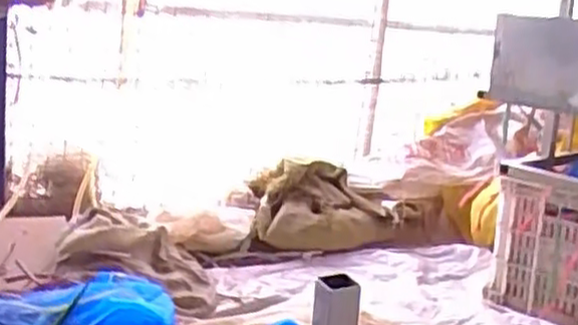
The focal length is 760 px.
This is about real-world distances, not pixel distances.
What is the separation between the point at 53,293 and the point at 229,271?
550 mm

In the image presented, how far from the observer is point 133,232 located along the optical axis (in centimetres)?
150.3

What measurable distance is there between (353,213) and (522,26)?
25.17 inches

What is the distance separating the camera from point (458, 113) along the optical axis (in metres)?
2.030

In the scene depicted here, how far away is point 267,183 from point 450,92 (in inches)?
20.45

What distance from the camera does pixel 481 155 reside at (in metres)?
2.054

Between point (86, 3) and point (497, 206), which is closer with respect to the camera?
point (86, 3)

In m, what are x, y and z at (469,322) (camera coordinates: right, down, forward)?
(0.379, 0.336, 1.601)

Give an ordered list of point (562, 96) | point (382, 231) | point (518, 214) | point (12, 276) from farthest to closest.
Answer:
point (382, 231), point (518, 214), point (562, 96), point (12, 276)

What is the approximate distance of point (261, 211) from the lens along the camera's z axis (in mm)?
1859

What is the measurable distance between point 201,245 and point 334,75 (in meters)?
0.505

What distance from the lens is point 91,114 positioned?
1.612 metres

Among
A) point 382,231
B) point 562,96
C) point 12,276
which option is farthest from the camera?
point 382,231

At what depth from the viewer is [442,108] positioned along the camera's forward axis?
78.54 inches

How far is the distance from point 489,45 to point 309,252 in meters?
0.706

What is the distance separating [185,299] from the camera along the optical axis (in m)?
1.477

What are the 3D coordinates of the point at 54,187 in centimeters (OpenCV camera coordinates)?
(-52.9, 5.6, 171.5)

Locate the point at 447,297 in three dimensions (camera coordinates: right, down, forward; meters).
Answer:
(0.362, 0.309, 1.744)

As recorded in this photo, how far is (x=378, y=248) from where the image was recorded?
1.854 metres

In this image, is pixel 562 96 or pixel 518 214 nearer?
pixel 562 96

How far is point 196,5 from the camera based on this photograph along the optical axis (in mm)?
1689

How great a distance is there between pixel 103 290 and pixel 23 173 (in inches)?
24.62

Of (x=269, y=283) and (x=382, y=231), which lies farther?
(x=382, y=231)
